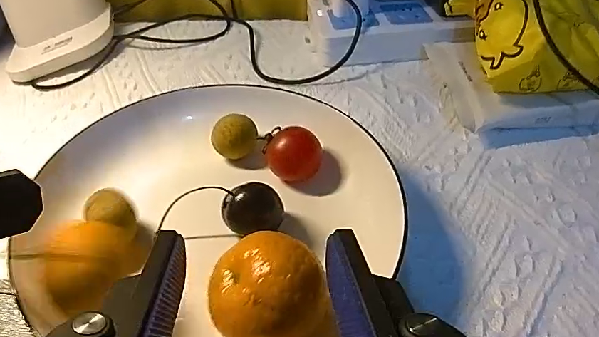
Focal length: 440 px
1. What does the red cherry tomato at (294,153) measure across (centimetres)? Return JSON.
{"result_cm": 2.7}
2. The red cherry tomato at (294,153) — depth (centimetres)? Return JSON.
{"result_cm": 21.0}
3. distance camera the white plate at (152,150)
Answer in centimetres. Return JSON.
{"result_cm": 24.2}
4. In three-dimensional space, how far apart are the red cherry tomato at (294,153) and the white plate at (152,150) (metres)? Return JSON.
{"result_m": 0.083}
